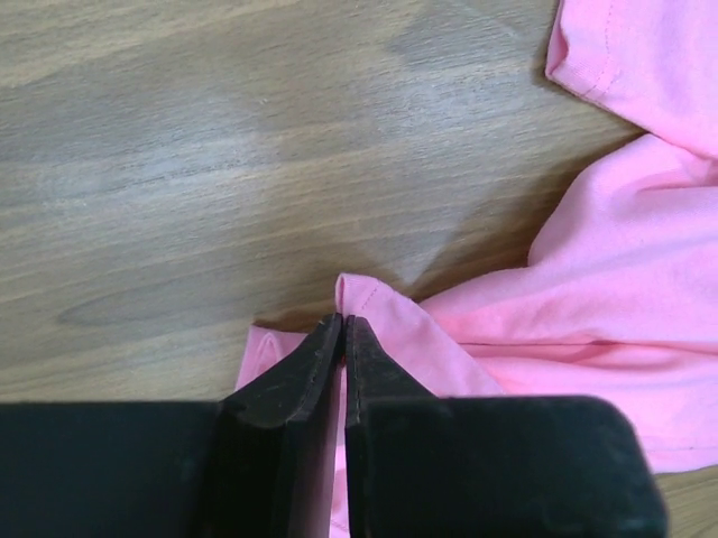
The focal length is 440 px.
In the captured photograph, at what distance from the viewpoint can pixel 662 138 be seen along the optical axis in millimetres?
165

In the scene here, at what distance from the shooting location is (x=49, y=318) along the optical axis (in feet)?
0.535

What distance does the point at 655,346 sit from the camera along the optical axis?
0.176 m

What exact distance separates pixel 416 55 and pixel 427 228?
0.202 ft

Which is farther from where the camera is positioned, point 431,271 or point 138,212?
point 431,271

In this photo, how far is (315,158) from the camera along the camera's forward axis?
0.158m

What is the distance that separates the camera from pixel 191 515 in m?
0.037

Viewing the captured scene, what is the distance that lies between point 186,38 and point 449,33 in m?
0.088

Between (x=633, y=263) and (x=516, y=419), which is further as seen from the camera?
(x=633, y=263)

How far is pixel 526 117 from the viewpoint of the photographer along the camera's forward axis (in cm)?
16.3

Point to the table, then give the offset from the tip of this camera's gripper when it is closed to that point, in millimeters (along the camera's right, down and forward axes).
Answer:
(168, 146), offset (-61, -61, 1)

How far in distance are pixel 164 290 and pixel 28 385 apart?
6.7 cm

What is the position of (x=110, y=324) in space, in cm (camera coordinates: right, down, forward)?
(-9.6, 1.9, 16.7)

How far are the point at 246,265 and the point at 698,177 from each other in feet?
0.567

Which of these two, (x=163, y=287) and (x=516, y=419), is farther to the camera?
(x=163, y=287)

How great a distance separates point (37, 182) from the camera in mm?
148

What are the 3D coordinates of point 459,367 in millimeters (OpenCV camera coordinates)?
(35, 34, 160)

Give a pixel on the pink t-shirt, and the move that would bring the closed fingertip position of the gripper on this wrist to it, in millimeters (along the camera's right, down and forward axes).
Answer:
(606,279), offset (98, -15, 15)

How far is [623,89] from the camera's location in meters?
0.160
